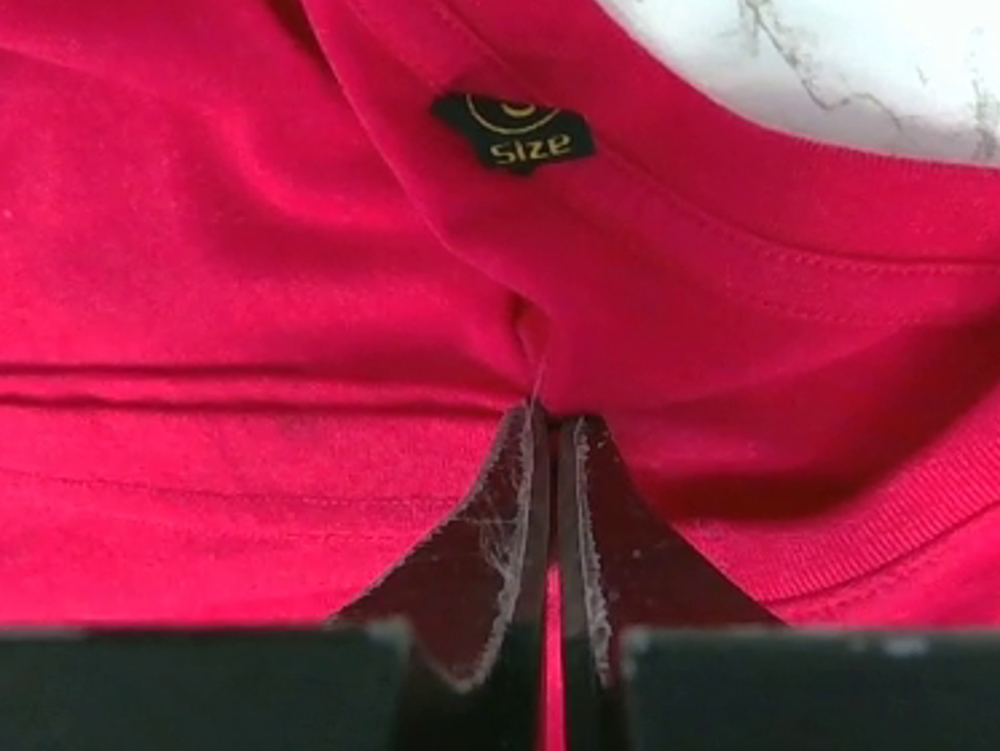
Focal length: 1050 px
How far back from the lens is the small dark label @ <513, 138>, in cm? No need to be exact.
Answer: 14
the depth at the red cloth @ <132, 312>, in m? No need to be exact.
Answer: 0.17
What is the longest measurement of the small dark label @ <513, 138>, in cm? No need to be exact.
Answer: 2
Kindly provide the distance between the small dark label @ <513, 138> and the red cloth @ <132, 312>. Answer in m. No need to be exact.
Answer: 0.07
